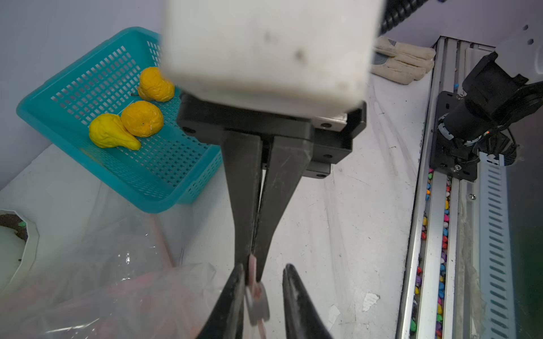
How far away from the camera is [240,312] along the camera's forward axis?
0.08 metres

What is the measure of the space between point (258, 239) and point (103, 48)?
50.1cm

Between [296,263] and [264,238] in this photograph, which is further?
[296,263]

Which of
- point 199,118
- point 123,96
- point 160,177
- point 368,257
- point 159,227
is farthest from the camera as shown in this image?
point 123,96

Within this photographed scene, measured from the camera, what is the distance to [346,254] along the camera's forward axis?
29.7cm

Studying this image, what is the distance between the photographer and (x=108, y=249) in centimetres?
31.2

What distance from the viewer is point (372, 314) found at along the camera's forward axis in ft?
0.86

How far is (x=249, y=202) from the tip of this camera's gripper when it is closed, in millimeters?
35

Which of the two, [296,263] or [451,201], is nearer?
[296,263]

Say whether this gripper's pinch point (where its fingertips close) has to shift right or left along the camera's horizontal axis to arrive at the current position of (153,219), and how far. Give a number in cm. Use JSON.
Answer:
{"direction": "left", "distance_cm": 20.0}

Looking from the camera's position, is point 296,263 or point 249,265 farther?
point 296,263

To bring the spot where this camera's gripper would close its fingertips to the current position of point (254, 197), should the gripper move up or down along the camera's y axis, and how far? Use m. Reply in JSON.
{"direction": "up", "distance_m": 0.036}

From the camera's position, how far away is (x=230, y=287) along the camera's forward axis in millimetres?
77

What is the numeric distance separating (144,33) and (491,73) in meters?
0.61

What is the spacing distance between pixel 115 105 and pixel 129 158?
0.13 metres

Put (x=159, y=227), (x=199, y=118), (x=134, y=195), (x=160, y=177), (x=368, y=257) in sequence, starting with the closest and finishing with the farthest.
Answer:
1. (x=199, y=118)
2. (x=134, y=195)
3. (x=368, y=257)
4. (x=159, y=227)
5. (x=160, y=177)

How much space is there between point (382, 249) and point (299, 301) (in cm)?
29.2

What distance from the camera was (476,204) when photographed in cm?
32.3

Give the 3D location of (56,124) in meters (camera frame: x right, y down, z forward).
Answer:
(-0.381, -0.072, 0.343)

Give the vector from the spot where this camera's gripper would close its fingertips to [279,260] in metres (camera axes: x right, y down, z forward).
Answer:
(0.018, 0.086, 0.201)

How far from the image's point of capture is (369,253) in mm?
296

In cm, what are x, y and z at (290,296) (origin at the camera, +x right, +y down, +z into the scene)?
(0.9, 4.7, 7.3)

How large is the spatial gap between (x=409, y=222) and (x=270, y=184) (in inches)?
12.93

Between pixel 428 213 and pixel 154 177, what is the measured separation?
1.638 ft

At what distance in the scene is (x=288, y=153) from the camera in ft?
0.31

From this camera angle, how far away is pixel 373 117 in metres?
0.41

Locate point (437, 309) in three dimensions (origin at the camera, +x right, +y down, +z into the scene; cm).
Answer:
(23.7, 18.6, 26.6)
